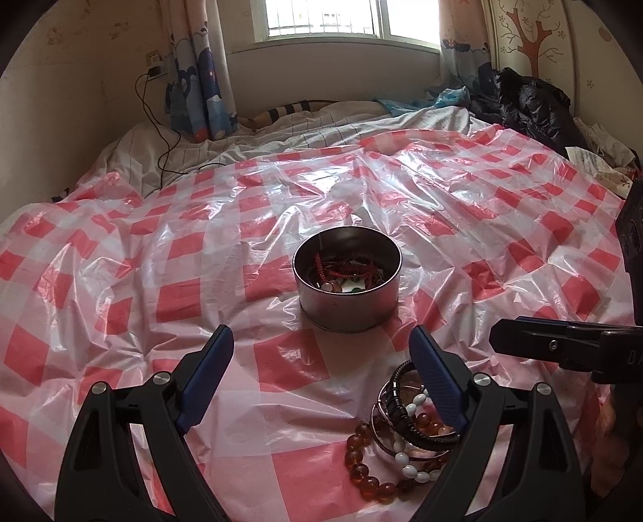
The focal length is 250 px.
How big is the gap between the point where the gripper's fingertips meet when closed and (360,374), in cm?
7.5

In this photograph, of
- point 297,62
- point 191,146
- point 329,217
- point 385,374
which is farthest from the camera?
point 297,62

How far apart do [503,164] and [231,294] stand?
70.9cm

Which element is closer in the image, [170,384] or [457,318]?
[170,384]

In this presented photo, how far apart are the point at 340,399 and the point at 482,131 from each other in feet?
2.959

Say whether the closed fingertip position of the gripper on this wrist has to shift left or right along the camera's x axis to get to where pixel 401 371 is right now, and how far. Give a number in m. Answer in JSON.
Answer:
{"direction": "right", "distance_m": 0.058}

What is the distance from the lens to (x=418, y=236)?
28.2 centimetres

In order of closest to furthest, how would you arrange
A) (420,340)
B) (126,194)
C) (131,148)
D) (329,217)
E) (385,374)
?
(420,340) → (385,374) → (329,217) → (126,194) → (131,148)

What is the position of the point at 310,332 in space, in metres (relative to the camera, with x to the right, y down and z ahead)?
(-0.008, 0.063, 0.215)

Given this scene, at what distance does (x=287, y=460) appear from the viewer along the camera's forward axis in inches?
4.69

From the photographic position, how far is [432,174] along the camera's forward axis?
45.3cm

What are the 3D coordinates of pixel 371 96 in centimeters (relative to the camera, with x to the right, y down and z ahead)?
(25.6, -81.3, 100.8)

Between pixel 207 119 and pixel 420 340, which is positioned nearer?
pixel 420 340

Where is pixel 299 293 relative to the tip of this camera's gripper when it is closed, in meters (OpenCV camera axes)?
(-0.017, -0.007, 0.088)

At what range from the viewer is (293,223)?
0.360m

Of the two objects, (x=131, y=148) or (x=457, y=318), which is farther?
(x=131, y=148)

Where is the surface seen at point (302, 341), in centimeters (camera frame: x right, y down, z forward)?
(-1.5, 6.9, 20.8)

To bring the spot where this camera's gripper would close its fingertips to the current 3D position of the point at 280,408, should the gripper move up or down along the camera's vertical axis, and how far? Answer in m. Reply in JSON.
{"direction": "down", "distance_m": 0.069}

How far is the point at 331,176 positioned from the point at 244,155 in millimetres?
369

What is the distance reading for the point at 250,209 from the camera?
411 millimetres

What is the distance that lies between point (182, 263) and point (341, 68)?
1121 mm

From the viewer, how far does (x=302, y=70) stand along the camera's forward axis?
857 mm

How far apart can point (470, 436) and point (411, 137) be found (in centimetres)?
73.3

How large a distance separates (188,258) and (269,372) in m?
0.201

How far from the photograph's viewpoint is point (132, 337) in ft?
0.711

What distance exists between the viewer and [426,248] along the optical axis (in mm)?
264

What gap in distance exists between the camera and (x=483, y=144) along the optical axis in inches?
24.39
